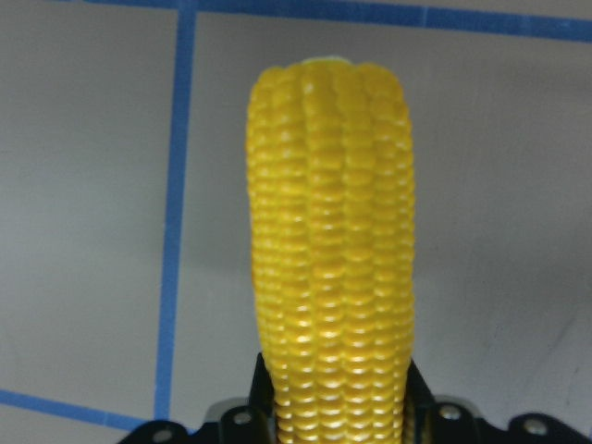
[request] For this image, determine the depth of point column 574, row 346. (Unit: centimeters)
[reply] 20.9 cm
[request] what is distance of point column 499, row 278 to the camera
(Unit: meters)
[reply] 0.209 m
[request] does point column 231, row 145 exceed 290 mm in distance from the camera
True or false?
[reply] false
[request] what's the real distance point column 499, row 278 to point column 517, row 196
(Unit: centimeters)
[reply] 4.1 cm
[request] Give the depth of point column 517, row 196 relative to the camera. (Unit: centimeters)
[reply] 20.3 cm
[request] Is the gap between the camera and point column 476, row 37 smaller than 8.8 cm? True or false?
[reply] false
